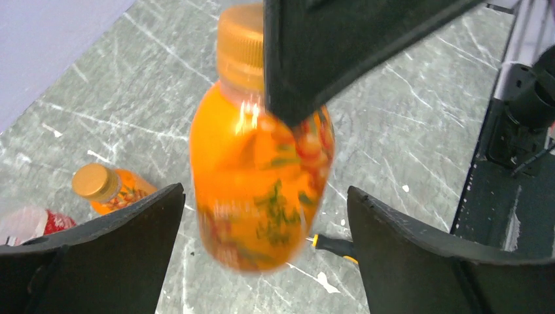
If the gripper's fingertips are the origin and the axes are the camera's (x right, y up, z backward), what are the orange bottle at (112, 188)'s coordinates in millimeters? (-180, -16, -170)
